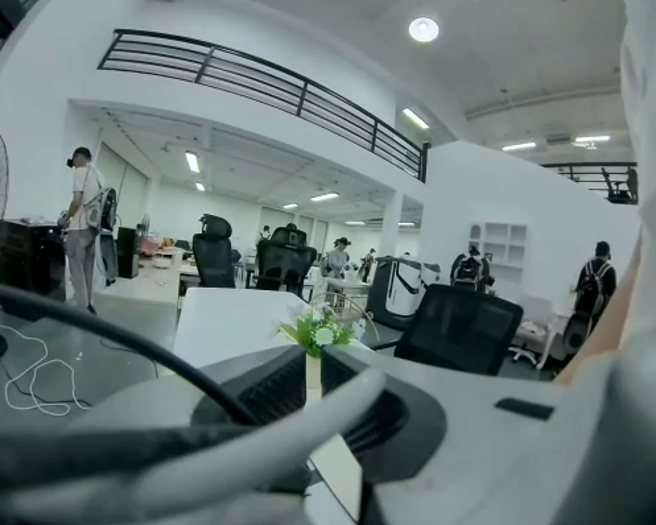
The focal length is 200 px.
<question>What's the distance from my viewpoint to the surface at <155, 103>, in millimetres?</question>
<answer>About 1387 millimetres.</answer>
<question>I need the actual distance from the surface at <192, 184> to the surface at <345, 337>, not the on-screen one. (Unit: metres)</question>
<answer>Roughly 5.974 metres.</answer>
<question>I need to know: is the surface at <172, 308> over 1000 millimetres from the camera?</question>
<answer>yep</answer>
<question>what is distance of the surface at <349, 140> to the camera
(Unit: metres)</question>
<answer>Roughly 2.838 metres.</answer>
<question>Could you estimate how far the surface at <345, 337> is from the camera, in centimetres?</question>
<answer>Maybe 43.1 centimetres.</answer>
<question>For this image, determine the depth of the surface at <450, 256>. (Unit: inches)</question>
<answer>I'd say 132.4 inches.</answer>
